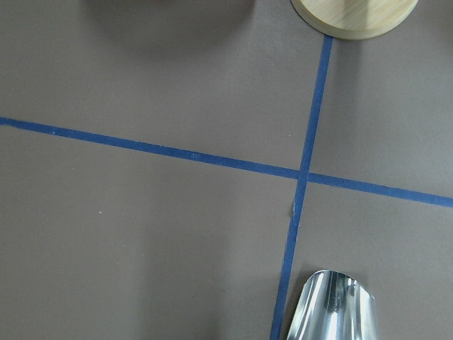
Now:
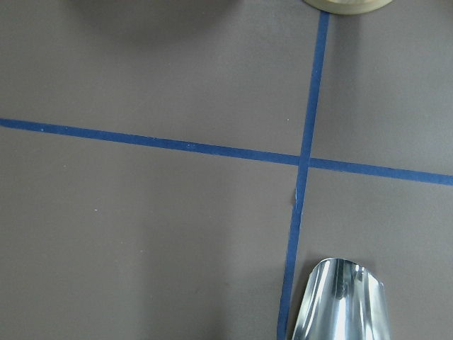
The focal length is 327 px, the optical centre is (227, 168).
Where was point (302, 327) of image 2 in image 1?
[294, 337]
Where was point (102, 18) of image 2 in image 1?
[118, 30]
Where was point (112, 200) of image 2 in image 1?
[116, 204]
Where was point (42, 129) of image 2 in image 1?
[53, 132]
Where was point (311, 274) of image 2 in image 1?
[305, 285]
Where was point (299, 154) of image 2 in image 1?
[298, 168]
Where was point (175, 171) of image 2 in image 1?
[179, 178]
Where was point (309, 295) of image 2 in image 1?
[303, 305]
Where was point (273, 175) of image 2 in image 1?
[273, 187]
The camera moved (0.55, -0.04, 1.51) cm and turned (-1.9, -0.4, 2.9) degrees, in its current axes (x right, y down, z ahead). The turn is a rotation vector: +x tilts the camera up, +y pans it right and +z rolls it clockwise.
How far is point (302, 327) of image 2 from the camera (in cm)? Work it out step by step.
Match in image 1: (294, 337)
Lens distortion: small
With the camera's turn undone = (294, 337) rotated by (1.9, 0.4, -2.9) degrees = (303, 320)
Parallax in y = 320 − 327 = -7 px, too small to triangulate
Estimated depth ≈ 32.7 cm
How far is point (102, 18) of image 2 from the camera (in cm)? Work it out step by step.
Match in image 1: (118, 30)
Lens distortion: small
With the camera's turn undone = (118, 30) rotated by (1.9, 0.4, -2.9) degrees = (112, 23)
Parallax in x = 112 − 102 = 10 px
Pixels from centre = 112 − 227 = -115 px
Depth = (focal length × move right − pixels from centre × move ahead) ÷ parallax = (327 × 0.55 − (-115) × 1.51) ÷ 10 = (179.85 − (-173.65)) ÷ 10 = 353.5 ÷ 10 = 35.4 cm
